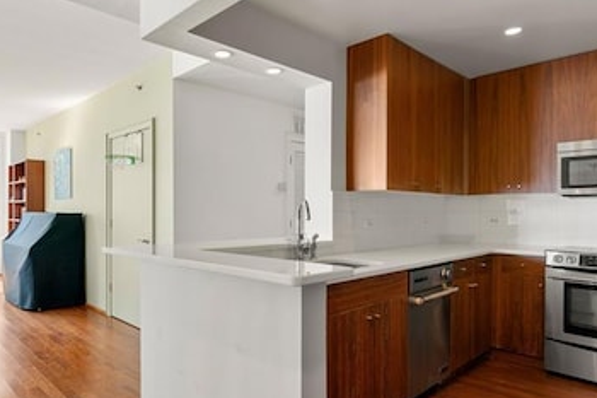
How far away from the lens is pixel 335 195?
326cm

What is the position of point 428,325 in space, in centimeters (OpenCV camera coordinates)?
(82, 82, 285)

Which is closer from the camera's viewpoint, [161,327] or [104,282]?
[161,327]

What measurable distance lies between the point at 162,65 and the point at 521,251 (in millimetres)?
3581

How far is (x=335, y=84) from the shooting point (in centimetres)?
324

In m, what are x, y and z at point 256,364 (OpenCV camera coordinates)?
(-0.18, 0.66, 1.68)

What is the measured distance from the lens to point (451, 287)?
3138 mm

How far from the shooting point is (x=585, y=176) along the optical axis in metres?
3.69

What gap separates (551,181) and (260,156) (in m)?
2.66

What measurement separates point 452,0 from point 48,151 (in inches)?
244

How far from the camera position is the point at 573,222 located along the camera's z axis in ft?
13.1

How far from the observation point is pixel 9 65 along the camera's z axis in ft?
13.3

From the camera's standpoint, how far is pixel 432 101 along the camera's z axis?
3.67m

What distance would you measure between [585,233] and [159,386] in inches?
144

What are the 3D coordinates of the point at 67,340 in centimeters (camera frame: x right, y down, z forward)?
(-221, 135, 381)

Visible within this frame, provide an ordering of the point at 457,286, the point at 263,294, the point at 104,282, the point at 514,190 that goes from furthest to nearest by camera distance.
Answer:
the point at 104,282 → the point at 514,190 → the point at 457,286 → the point at 263,294

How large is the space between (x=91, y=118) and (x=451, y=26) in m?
4.33

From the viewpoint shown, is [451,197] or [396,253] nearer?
[396,253]

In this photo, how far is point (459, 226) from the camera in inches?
181

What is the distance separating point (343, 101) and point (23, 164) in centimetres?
606

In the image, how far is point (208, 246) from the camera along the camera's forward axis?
248 cm

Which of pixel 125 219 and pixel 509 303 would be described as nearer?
pixel 509 303

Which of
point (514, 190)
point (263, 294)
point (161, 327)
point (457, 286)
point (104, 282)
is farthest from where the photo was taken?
point (104, 282)
